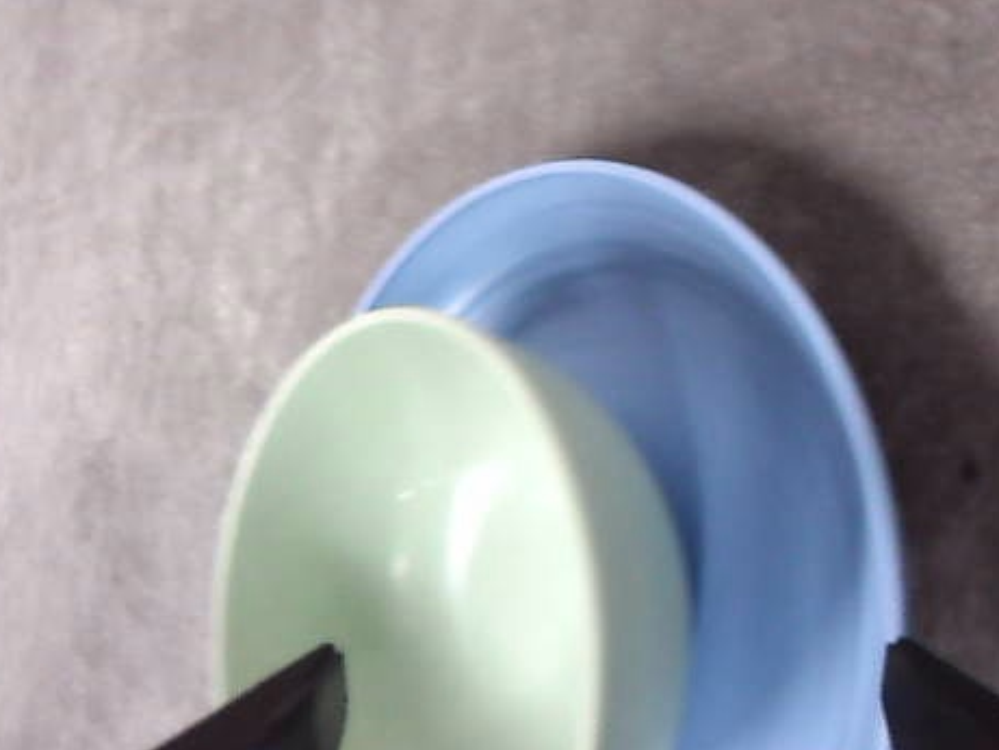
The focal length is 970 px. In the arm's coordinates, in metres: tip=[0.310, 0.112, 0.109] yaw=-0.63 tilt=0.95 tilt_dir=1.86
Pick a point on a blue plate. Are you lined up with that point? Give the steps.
Blue plate: at (597, 263)
Going straight down, the gripper lands at: (949, 650)
Gap right in the picture ≈ -0.078 m
Gap up in the picture ≈ 0.088 m
Picture right, in the arm's axes = (cos(yaw), sin(yaw)) = (cos(-0.63), sin(-0.63)) = (0.808, -0.589)
Picture up, in the arm's axes = (-sin(yaw), cos(yaw)) = (0.589, 0.808)
Move = gap right · picture right + gap up · picture up = -0.078 · (0.808, -0.589) + 0.088 · (0.589, 0.808) = (-0.011, 0.117) m
Target = tip + move = (0.310, 0.112) + (-0.011, 0.117) = (0.299, 0.229) m
Length of the move = √((-0.011)² + 0.117²) = 0.118 m
Lined up (within 0.02 m)? 0.118 ≥ 0.02, so no
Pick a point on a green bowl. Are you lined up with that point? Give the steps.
Green bowl: at (443, 516)
Going straight down, the gripper lands at: (949, 650)
Gap right in the picture ≈ -0.130 m
Gap up in the picture ≈ 0.028 m
Picture right, in the arm's axes = (cos(yaw), sin(yaw)) = (cos(-0.63), sin(-0.63)) = (0.808, -0.589)
Picture up, in the arm's axes = (-sin(yaw), cos(yaw)) = (0.589, 0.808)
Move = gap right · picture right + gap up · picture up = -0.130 · (0.808, -0.589) + 0.028 · (0.589, 0.808) = (-0.089, 0.099) m
Target = tip + move = (0.310, 0.112) + (-0.089, 0.099) = (0.221, 0.211) m
Length of the move = √((-0.089)² + 0.099²) = 0.133 m
Lined up (within 0.02 m)? 0.133 ≥ 0.02, so no
